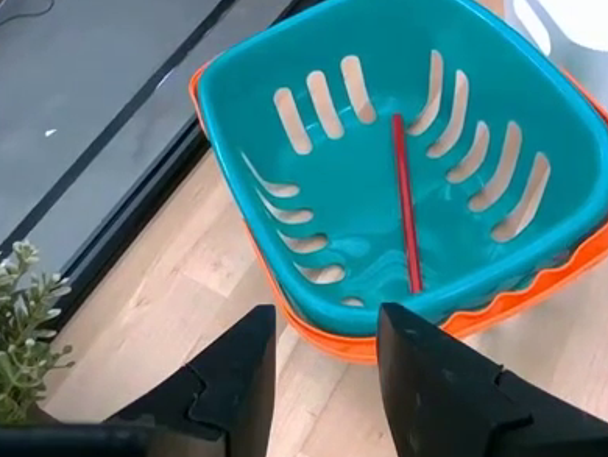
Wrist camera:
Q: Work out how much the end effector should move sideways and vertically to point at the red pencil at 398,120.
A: Right by 0.074 m and up by 0.013 m.
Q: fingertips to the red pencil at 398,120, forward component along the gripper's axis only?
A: 0.284 m.
